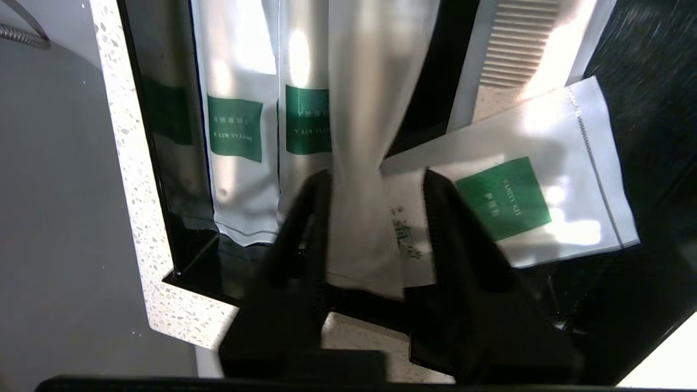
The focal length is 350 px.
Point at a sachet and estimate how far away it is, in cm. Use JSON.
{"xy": [507, 196], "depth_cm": 13.7}
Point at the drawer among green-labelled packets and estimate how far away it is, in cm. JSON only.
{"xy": [236, 136], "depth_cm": 16.0}
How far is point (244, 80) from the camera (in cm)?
14.5
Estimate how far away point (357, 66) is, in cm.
12.3
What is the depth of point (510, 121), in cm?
12.8
